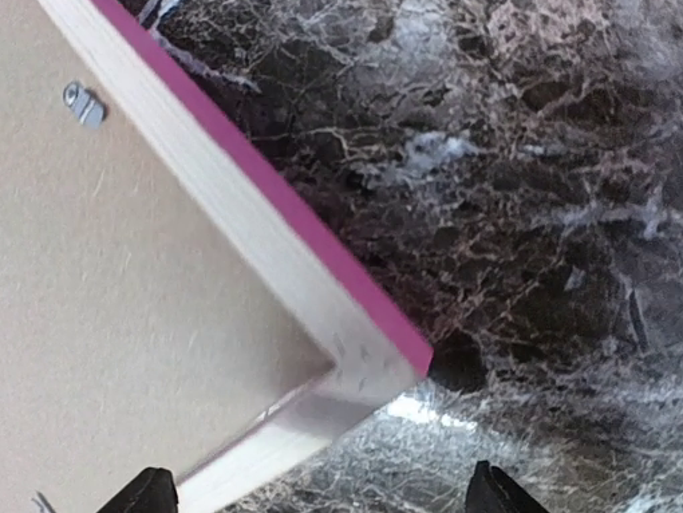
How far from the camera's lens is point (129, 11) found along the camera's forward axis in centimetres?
12.6

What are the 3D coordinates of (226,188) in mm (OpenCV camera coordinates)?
(-27, -16, 106)

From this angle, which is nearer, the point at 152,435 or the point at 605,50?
the point at 605,50

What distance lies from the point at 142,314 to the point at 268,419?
0.05 meters

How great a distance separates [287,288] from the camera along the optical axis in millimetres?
107

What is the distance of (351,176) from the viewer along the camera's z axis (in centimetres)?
11.5

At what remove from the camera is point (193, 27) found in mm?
121

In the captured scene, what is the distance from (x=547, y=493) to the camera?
4.47 inches

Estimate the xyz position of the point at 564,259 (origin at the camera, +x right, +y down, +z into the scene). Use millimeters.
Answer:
(54, 1, 103)

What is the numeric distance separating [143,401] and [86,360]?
29 mm

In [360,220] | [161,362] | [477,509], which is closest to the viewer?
[477,509]

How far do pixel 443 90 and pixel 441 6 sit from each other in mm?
22

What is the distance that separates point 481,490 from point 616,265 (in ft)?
0.20

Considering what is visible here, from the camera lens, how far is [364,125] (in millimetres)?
112

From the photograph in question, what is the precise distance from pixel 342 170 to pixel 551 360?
0.07 metres

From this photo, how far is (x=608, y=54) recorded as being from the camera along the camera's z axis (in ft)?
0.30

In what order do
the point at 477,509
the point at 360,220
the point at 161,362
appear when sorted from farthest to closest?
1. the point at 161,362
2. the point at 360,220
3. the point at 477,509

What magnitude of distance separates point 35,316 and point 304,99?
137mm

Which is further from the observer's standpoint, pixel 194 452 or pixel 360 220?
pixel 194 452

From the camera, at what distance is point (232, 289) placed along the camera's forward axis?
0.410 feet

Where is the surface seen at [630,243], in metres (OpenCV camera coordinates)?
(0.071, -0.003, 0.097)

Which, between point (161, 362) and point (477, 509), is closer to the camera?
point (477, 509)

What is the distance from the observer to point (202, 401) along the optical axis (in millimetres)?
135
